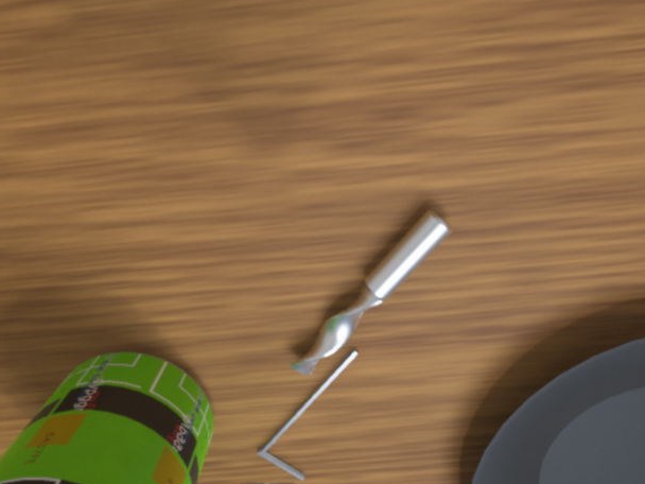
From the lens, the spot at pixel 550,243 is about 20.1 cm away.
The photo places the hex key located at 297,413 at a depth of 23.0 cm.
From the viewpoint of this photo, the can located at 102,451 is 16.6 cm away.
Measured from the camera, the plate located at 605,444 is 23.3 cm away.
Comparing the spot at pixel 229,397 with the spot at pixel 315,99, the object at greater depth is the spot at pixel 229,397.
